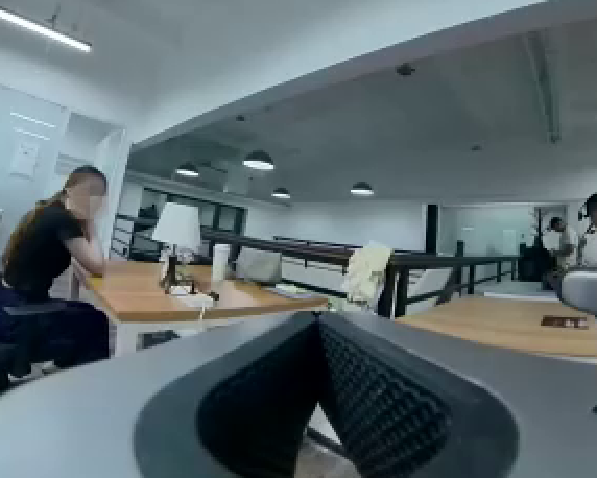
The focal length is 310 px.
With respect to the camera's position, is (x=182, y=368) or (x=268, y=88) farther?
(x=268, y=88)

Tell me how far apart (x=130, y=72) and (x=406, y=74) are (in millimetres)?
4169

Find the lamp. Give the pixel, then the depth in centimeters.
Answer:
[178,234], 129.9 centimeters

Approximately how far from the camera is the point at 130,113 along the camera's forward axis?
172.67 inches

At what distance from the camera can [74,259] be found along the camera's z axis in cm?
142.8

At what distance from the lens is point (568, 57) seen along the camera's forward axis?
2612mm

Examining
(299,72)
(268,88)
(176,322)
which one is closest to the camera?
(176,322)

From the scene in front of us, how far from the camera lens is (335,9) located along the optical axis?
5.981 feet

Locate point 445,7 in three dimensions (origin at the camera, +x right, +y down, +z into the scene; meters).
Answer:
(0.782, -1.187, 1.249)

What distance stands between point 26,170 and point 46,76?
1369 mm

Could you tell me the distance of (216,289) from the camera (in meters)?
1.484

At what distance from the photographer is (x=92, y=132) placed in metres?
4.388

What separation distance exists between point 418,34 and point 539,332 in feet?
5.063

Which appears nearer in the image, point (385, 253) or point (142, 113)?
point (385, 253)

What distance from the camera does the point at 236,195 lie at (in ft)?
20.597

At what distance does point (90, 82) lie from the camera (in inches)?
152.74

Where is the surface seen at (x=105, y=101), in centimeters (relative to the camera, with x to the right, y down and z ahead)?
(-300.4, -194.9, 410.3)

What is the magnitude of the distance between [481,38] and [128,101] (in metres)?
4.899
